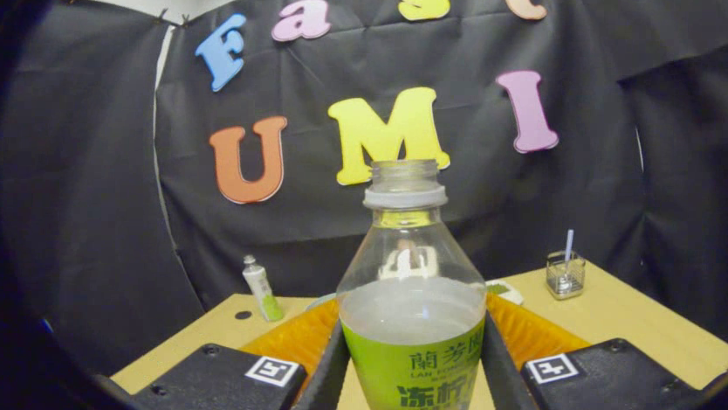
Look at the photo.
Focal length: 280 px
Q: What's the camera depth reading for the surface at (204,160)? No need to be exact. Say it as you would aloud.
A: ninety-three centimetres
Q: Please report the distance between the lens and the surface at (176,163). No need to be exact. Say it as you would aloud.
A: ninety-two centimetres
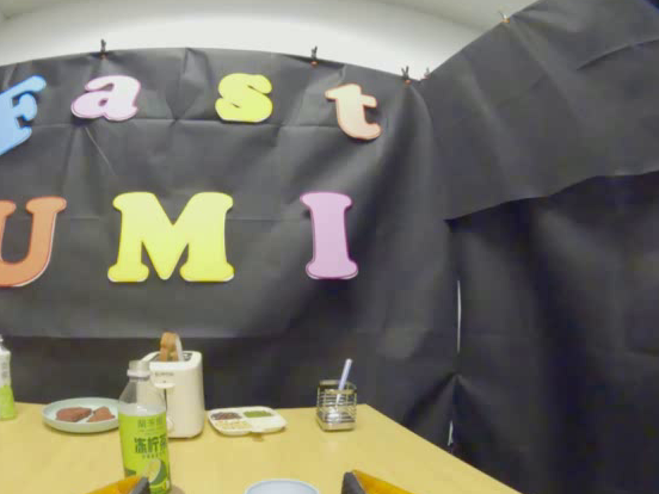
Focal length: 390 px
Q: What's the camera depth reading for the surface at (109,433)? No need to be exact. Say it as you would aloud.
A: fifty-eight centimetres
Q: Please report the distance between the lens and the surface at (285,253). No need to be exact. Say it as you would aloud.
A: one hundred ten centimetres
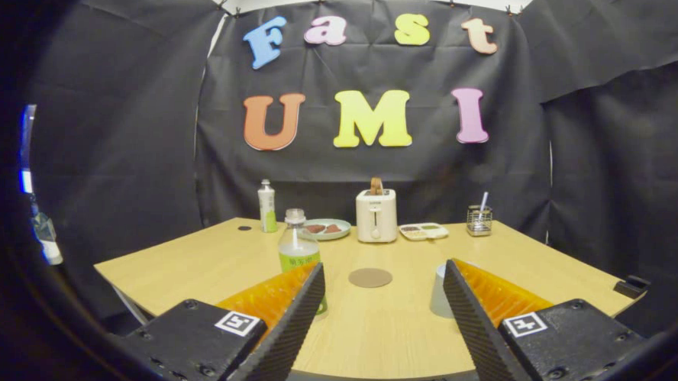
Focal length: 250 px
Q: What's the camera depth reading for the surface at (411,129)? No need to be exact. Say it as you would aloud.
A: one hundred three centimetres
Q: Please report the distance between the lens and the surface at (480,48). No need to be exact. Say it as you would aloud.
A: ninety-one centimetres
